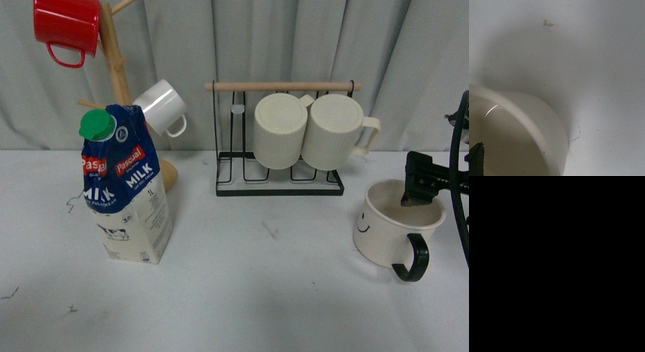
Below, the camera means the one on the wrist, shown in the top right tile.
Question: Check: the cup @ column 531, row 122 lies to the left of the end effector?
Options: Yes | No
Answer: Yes

